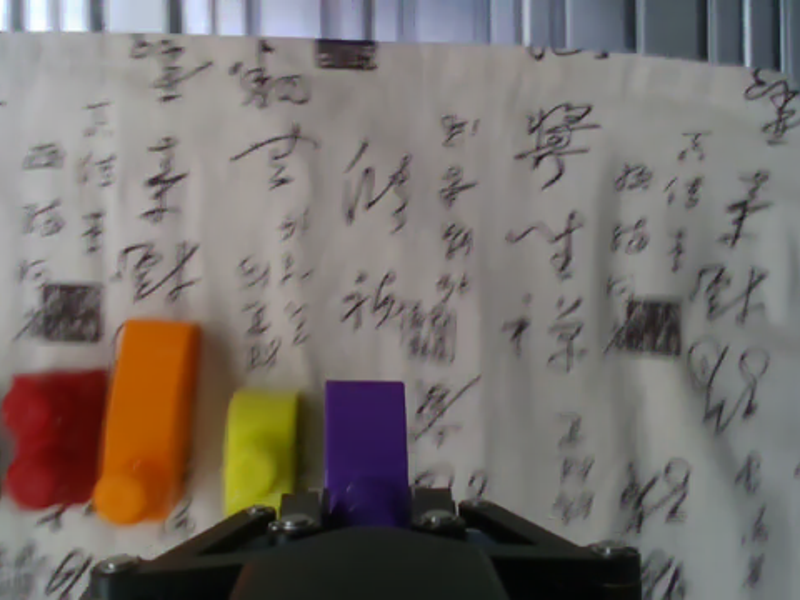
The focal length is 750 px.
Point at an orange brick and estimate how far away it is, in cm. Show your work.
Location: (154, 377)
Edge pixels: (133, 523), (165, 322)
Apparent size = sqrt((165 - 133)^2 + (523 - 322)^2) = 204 px
Physical size ≈ 9.3 cm
Depth = focal length * physical size / apparent size = 750 * 9.3 / 204 = 34.2 cm
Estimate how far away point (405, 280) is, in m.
0.393
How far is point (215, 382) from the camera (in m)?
0.390
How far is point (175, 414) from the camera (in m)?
0.356
